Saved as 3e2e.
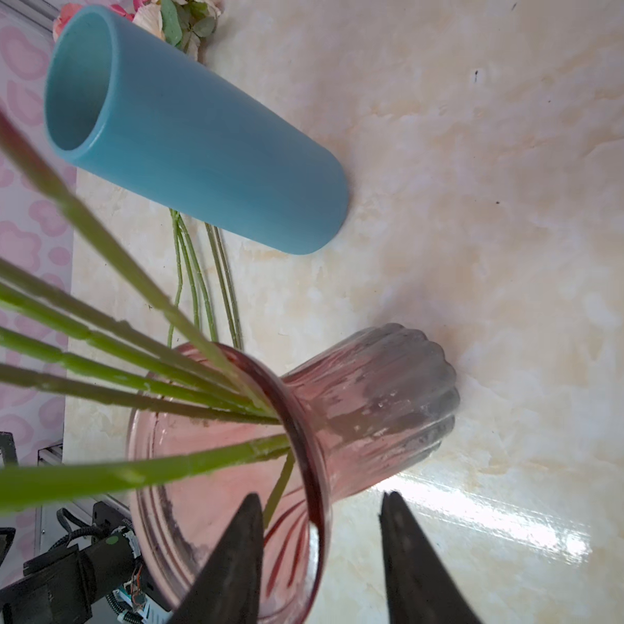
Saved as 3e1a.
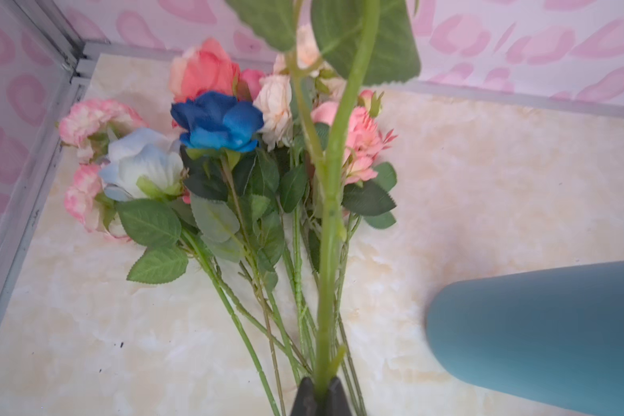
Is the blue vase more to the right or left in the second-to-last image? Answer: left
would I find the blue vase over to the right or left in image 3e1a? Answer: right
